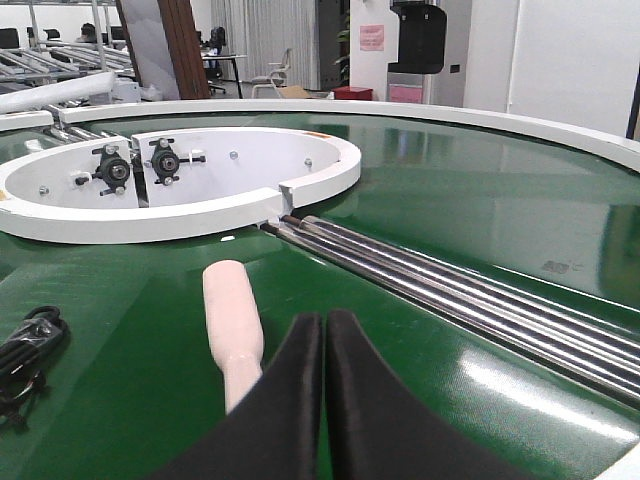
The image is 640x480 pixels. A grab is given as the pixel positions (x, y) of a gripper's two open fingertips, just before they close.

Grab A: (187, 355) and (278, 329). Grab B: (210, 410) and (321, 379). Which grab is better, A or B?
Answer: A

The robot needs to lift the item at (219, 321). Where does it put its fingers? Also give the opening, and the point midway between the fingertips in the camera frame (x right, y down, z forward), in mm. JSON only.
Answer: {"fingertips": [[194, 355], [275, 341]], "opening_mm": 59, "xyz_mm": [-62, 92, 366]}

